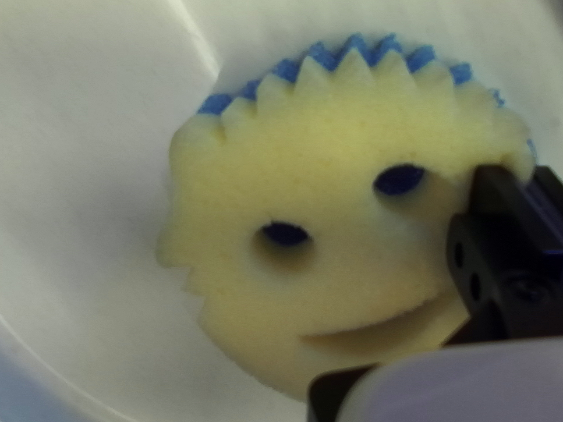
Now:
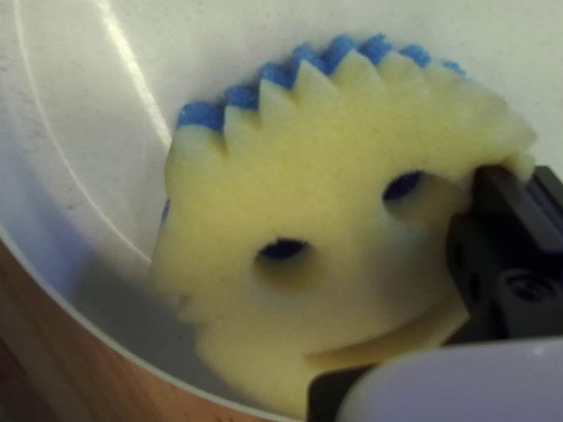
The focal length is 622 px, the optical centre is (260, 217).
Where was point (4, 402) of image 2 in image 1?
out of view
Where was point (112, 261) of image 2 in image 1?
[51, 386]
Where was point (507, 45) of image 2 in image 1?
hidden
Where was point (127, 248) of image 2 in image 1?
[63, 376]
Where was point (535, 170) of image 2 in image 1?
on the gripper
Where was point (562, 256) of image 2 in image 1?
on the gripper
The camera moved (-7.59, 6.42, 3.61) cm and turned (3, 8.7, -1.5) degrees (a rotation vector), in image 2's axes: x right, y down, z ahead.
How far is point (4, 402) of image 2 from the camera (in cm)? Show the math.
In image 1: out of view, so can't triangulate
Depth ≈ 22.7 cm
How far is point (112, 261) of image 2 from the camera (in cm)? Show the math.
In image 1: (51, 386)
Lens distortion: small
With the camera's turn undone = (51, 386) rotated by (-3, -8.7, 1.5) degrees = (-71, 427)
Shift in x = -71 − 112 = -183 px
Pixels from centre = -71 − 260 = -331 px
Depth = (focal length × move right − pixels from centre × move ahead) / shift = (622 × (-7.59) − (-331) × 3.61) / (-183) = (-4720.98 − (-1194.91)) / (-183) = -3526.07 / (-183) = 19.3 cm
